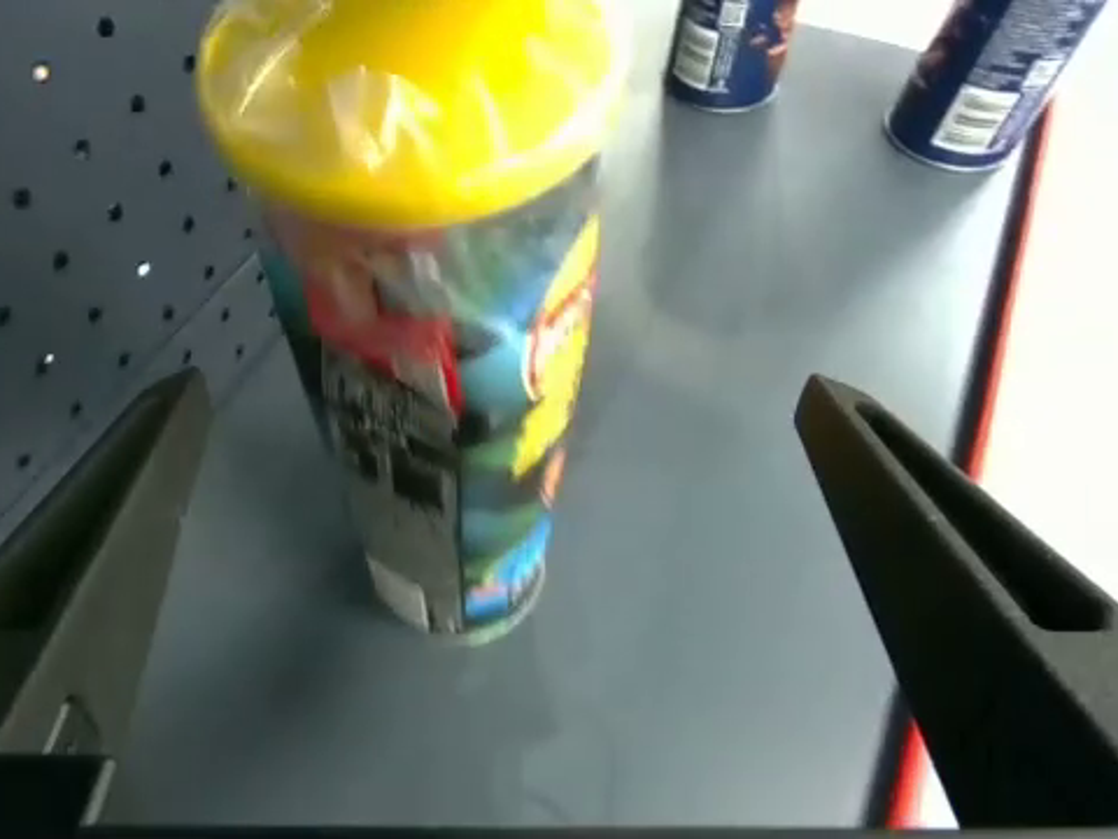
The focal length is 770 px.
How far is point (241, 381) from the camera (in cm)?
34.7
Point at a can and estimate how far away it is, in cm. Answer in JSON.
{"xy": [727, 54], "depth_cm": 40.5}
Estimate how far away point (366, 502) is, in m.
0.208
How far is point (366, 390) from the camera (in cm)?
16.1
